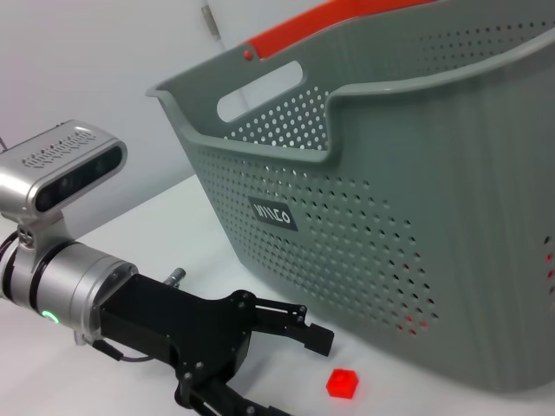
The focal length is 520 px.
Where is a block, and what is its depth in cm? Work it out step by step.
Pixel: (342, 382)
Edges: (327, 381), (357, 385)
Size in pixels = sqrt((357 - 327)^2 + (385 - 381)^2) = 30 px
Physical size: about 2.1 cm
Distance from the camera = focal length * physical size / size in pixels = 520 * 2.1 / 30 = 36.4 cm
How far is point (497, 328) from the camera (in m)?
0.269
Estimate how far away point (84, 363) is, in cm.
48.2
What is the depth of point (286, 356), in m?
0.396
